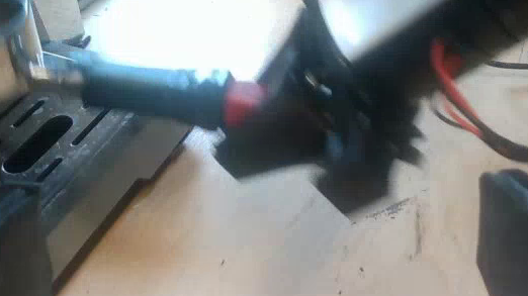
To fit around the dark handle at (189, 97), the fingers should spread 2.3cm.
